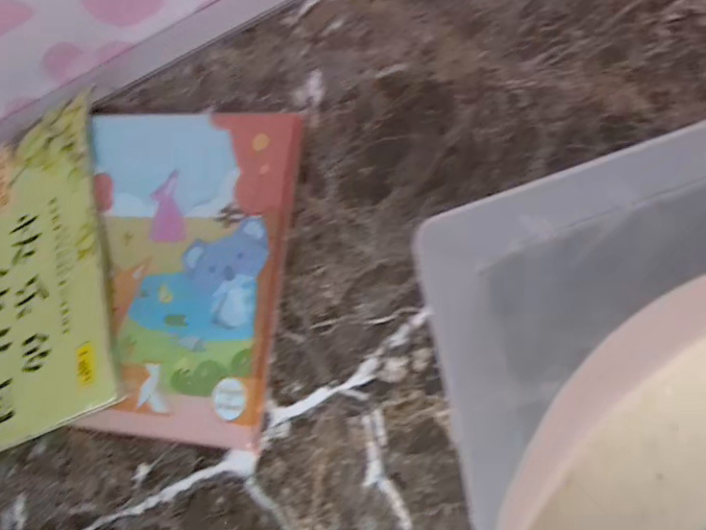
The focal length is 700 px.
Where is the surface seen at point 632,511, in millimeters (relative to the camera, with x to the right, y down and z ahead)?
(30, 26, 72)

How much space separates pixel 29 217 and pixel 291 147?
0.154 m

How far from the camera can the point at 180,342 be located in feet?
1.179

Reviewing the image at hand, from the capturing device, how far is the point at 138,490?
0.373 metres

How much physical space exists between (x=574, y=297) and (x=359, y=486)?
12.0 cm

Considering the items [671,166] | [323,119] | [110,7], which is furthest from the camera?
[110,7]

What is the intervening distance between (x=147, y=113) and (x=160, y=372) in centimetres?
13.2

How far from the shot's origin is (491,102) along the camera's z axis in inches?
12.14

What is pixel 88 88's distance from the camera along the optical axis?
1.424ft

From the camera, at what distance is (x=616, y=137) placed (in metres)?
0.274

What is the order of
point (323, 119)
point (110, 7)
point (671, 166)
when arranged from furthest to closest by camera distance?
point (110, 7), point (323, 119), point (671, 166)

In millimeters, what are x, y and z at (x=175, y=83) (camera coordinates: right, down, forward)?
(-85, -89, 409)

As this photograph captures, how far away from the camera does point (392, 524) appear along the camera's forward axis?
300mm

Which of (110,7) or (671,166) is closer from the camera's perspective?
(671,166)

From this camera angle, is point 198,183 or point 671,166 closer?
point 671,166

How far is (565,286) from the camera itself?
272 mm

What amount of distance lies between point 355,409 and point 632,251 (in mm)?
137

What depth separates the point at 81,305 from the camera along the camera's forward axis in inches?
15.36

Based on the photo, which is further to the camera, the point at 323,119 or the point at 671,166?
the point at 323,119

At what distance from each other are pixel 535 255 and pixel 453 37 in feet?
0.357

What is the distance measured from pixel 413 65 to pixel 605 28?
3.60 inches

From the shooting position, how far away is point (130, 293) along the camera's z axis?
380 millimetres

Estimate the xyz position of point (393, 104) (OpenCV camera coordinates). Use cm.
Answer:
(2.1, -7.0, 33.6)
